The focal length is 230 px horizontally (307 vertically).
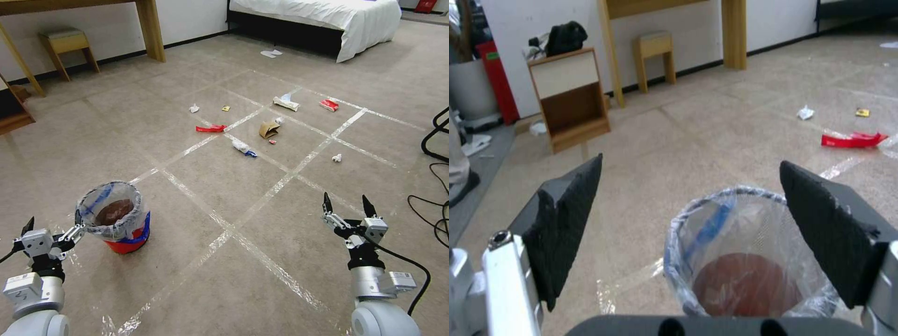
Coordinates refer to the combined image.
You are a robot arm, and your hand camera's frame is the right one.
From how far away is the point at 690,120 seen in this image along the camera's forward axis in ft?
5.05

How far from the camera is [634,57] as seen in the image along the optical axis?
2.38m

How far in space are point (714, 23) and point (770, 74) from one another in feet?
3.05

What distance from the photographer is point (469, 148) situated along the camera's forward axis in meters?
1.80

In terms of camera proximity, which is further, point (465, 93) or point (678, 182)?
point (465, 93)

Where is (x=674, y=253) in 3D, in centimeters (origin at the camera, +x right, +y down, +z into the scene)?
(0.2, 9.2, 33.0)

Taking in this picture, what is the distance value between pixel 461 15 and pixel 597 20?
1.12 m

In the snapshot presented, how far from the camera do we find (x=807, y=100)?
147.0 centimetres

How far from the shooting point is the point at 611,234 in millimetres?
820

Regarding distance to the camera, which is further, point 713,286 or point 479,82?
point 479,82

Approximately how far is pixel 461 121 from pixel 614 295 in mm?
2467

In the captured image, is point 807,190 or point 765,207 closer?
point 807,190

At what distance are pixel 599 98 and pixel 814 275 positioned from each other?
1.60 meters

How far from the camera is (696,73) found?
8.594ft

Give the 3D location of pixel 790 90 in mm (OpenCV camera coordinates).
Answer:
(861, -430, 1685)

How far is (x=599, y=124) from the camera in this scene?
1594mm

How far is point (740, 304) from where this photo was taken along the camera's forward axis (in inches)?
17.76
